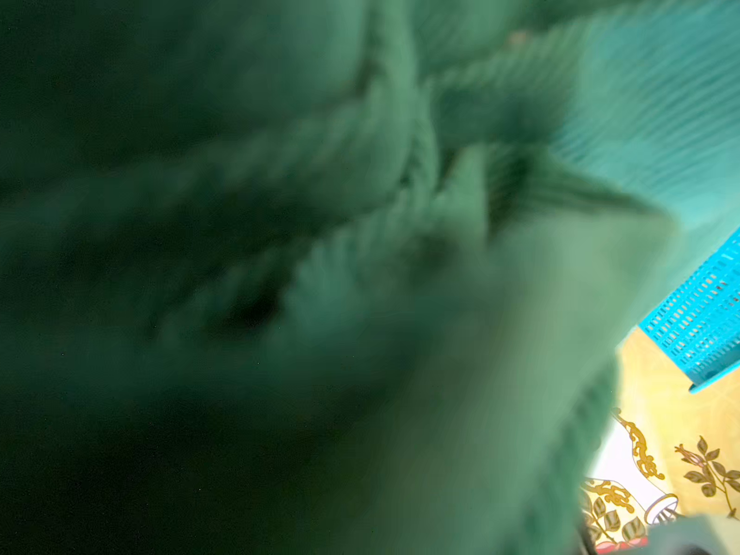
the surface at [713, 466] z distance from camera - 23.7 in
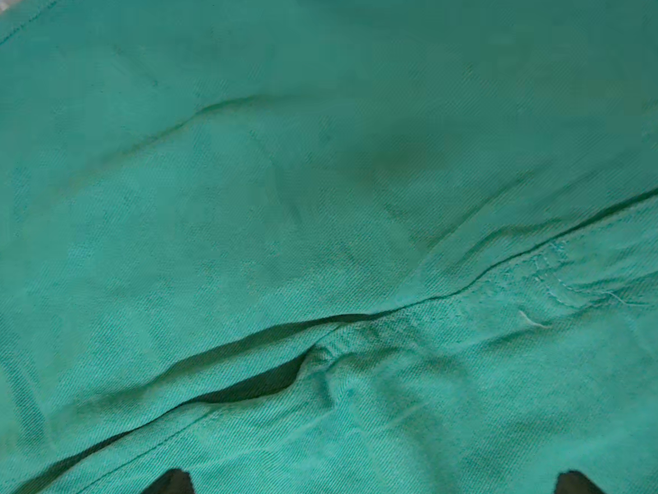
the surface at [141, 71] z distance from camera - 8.3 in
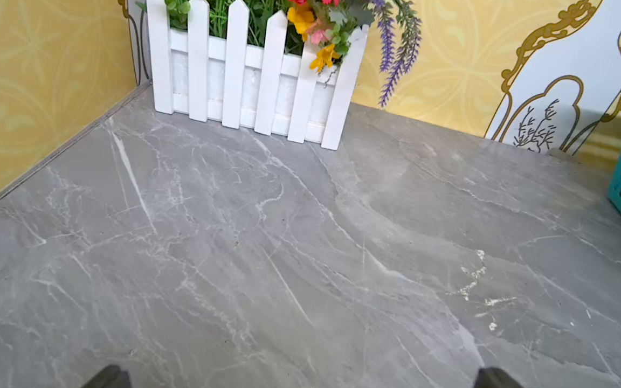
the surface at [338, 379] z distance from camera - 8.3 in
